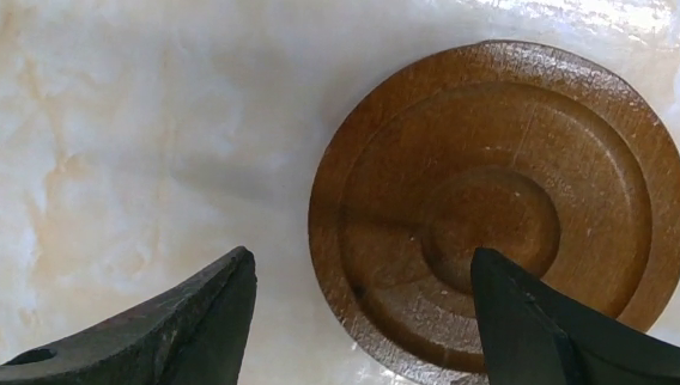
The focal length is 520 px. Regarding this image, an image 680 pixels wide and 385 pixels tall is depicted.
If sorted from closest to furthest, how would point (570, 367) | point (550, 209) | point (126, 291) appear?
1. point (570, 367)
2. point (550, 209)
3. point (126, 291)

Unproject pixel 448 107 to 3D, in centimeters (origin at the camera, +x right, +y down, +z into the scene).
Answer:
(3.0, -2.4, 14.3)

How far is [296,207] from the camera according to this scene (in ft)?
0.551

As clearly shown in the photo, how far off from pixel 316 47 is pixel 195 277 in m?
0.075

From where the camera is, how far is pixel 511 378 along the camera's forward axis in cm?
10.4

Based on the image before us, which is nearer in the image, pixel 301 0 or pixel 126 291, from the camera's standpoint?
pixel 301 0

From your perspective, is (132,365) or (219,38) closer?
(132,365)

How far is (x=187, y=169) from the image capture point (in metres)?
0.171

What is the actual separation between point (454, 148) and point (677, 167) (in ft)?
0.199

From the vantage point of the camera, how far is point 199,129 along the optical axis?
167 mm

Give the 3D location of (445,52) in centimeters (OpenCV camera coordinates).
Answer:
(2.9, -3.8, 13.7)

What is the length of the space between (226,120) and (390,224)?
6.0 cm

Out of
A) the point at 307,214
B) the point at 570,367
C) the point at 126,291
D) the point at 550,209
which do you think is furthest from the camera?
the point at 126,291

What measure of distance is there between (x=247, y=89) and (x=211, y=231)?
0.162 ft

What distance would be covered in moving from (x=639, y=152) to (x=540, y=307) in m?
0.069

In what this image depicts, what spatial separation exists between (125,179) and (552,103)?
0.447 ft

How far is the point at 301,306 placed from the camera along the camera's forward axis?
178 mm

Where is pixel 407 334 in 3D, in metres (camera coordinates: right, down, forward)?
(0.022, 0.045, 0.165)

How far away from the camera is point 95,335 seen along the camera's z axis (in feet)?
0.289

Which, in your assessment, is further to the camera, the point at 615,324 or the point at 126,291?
the point at 126,291

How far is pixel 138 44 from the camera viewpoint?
0.163 meters

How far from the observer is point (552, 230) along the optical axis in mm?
148

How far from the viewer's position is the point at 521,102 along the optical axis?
0.453 ft
